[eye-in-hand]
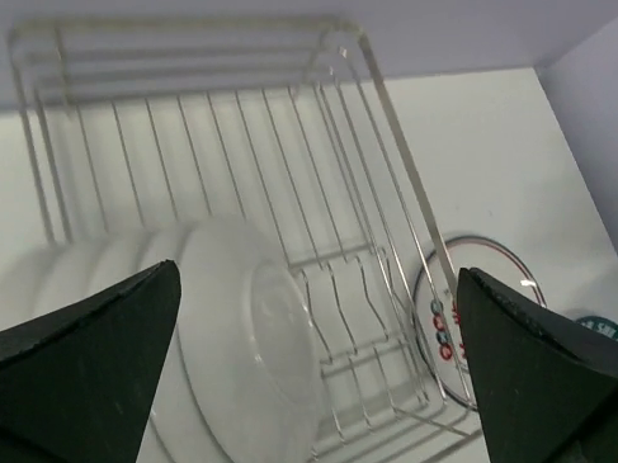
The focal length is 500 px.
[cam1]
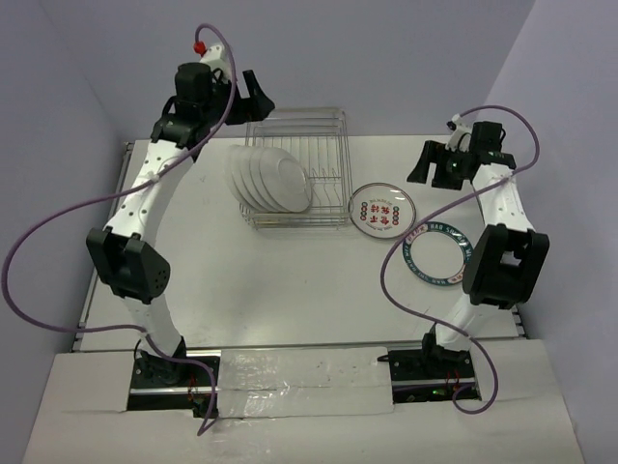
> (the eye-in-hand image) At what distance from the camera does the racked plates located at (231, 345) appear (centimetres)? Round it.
32 cm.
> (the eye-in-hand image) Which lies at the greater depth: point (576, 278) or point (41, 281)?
Point (576, 278).
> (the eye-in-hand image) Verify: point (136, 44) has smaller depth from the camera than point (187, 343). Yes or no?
No.
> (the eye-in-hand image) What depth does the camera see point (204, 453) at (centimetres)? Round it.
29 cm.
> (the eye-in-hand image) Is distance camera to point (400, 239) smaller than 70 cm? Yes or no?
Yes.
